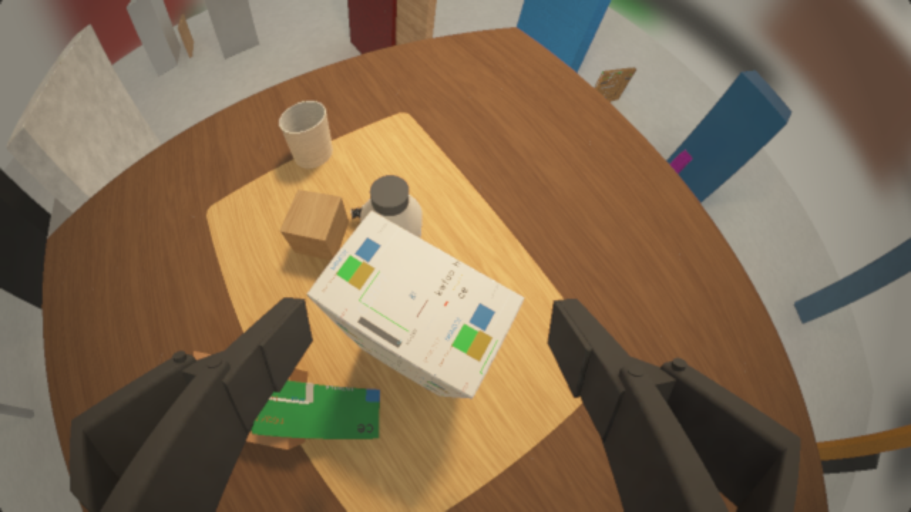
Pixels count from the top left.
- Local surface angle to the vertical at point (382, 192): 90 degrees
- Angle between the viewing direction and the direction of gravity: 25 degrees
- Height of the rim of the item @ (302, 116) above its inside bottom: 0.06 m
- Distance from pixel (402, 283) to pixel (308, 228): 0.18 m
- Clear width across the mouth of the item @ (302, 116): 0.06 m
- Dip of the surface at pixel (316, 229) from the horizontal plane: 1 degree
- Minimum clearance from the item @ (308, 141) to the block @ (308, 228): 0.07 m
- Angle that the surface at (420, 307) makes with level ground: 0 degrees
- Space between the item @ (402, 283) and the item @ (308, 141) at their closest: 0.20 m
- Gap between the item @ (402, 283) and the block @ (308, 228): 0.07 m
